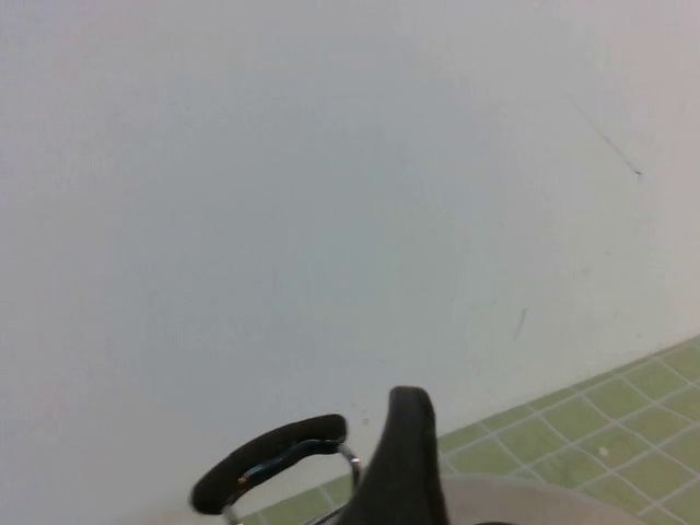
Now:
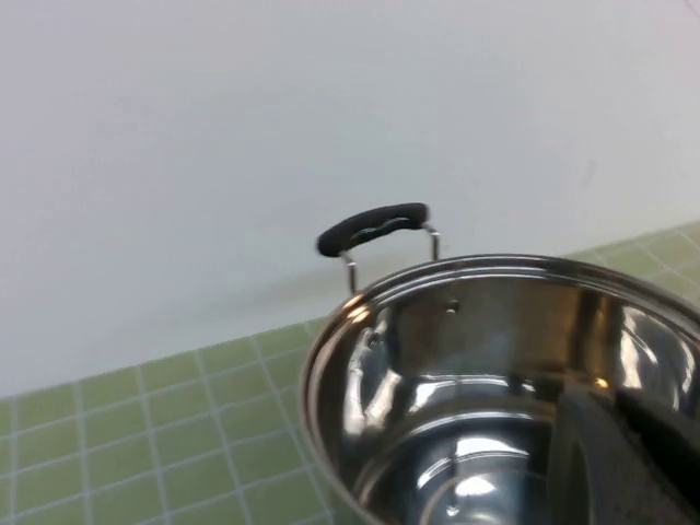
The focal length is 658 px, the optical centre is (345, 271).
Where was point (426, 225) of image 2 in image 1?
[343, 448]
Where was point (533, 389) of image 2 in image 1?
out of view
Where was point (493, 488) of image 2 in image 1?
out of view
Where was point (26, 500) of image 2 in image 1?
out of view
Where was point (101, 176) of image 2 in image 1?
out of view
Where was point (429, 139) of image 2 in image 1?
[344, 324]
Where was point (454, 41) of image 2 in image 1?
[363, 220]
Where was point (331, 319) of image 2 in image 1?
out of view
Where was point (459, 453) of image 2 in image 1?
out of view
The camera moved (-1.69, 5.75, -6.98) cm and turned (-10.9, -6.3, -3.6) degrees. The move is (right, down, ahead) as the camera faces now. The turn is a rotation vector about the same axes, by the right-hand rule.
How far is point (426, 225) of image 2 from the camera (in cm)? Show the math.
In image 1: (343, 448)
Lens distortion: small
Corrected for the turn = (343, 448) rotated by (10.9, 6.3, 3.6) degrees = (408, 321)
Shift in y = 321 - 225 = 96 px
Pixels from centre = 321 - 271 = 50 px
Depth = (focal length * move down - pixels from centre * move ahead) / shift = (658 * 5.75 - 50 * (-6.98)) / 96 = (3783.5 - (-349)) / 96 = 4132.5 / 96 = 43.0 cm
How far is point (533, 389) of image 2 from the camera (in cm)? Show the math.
In image 1: out of view, so can't triangulate
Depth ~ 45.3 cm
